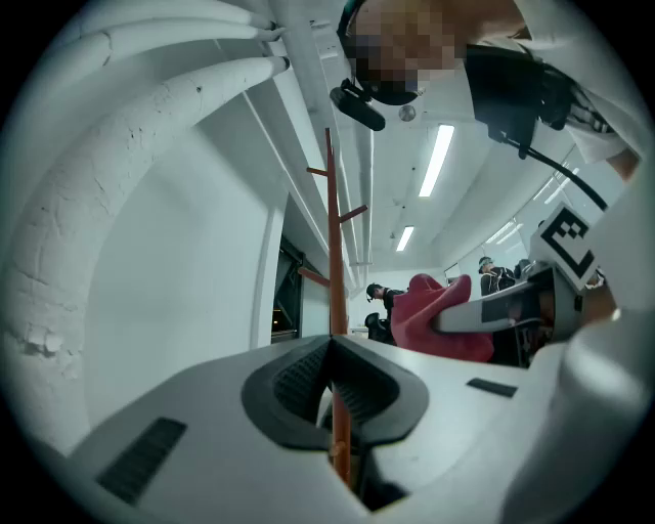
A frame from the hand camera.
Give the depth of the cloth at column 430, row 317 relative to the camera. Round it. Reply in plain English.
13 cm.
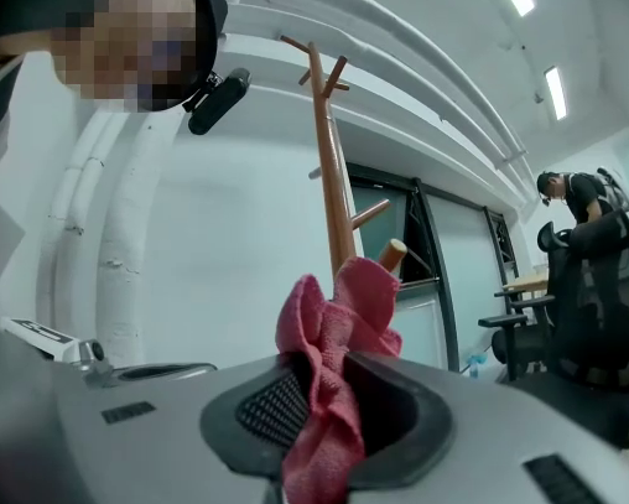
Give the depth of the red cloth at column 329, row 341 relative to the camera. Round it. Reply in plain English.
10 cm.
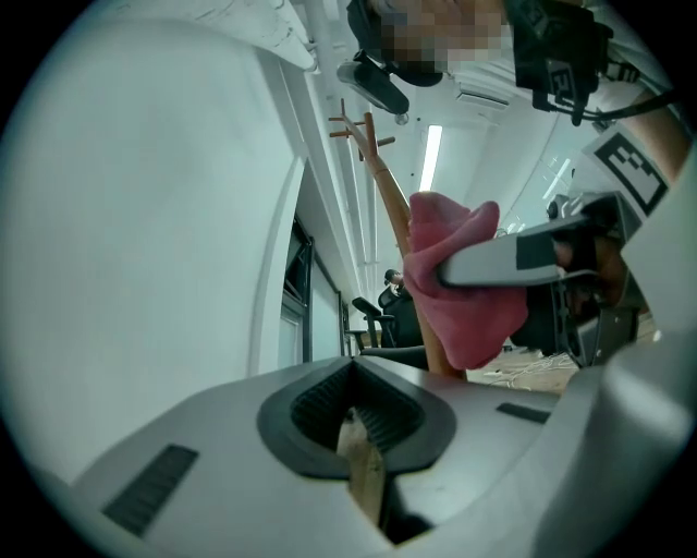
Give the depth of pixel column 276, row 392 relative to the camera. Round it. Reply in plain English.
6 cm.
